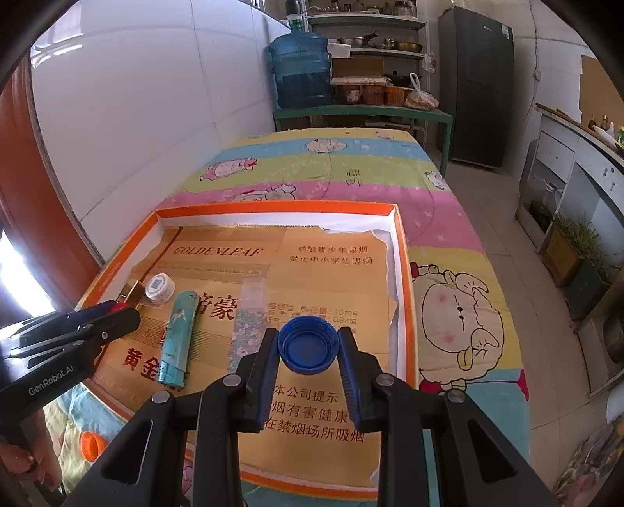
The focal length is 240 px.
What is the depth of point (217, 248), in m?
0.24
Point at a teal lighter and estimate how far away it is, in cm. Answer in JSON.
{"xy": [176, 344], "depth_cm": 15.1}
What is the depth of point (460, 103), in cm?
123.7
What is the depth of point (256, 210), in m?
0.24
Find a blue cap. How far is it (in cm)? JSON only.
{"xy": [306, 340], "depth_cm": 11.9}
